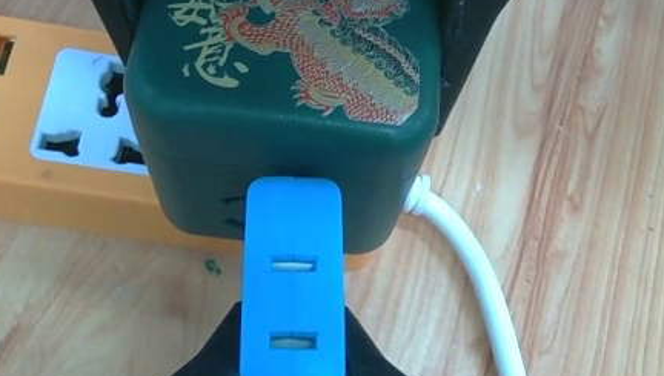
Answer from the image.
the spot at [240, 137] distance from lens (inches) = 4.6
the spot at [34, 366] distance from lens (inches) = 6.9
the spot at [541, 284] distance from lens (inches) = 8.2
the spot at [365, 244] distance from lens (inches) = 6.0
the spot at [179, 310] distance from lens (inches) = 7.4
